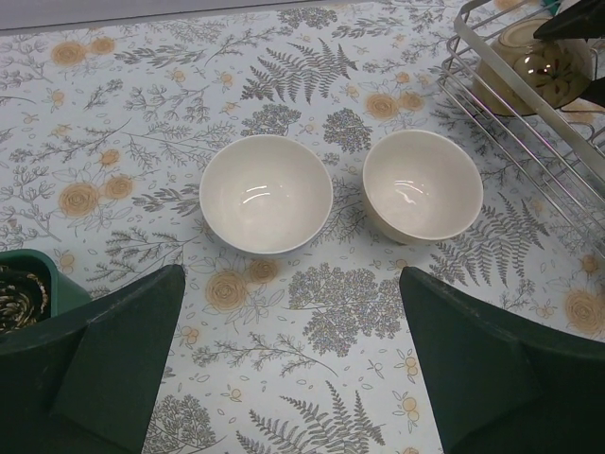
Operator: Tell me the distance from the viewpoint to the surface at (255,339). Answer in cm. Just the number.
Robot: 34.3
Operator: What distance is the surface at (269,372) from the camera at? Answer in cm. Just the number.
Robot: 33.3
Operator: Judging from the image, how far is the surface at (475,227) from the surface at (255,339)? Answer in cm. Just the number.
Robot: 26.3
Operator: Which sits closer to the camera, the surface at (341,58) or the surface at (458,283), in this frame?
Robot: surface at (458,283)
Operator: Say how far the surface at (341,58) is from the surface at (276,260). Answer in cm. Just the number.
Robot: 28.5
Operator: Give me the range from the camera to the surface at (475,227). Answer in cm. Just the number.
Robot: 40.3
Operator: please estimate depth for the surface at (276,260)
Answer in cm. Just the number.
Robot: 37.1
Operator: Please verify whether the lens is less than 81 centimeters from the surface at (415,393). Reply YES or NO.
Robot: YES
